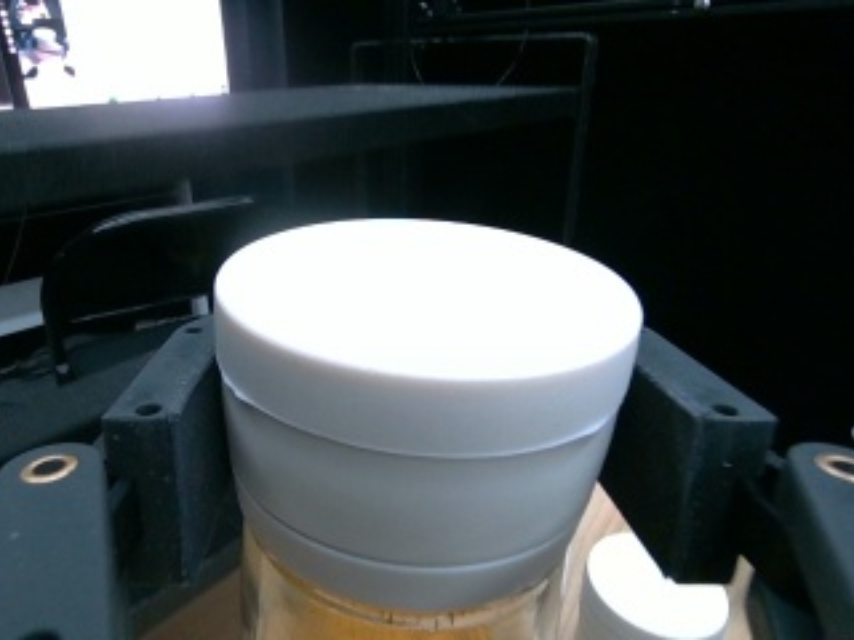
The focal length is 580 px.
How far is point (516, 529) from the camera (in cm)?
7.2
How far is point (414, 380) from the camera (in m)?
0.062
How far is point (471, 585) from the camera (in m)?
0.074
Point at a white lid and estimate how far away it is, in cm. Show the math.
Position in the image: (414, 329)
Edge pixels: (217, 337), (636, 337)
Span in the image = 636 − 217 = 419 px
True span ≈ 5.3 cm
Depth = focal length × true span / span in the image = 580 × 5.3 / 419 = 7.3 cm
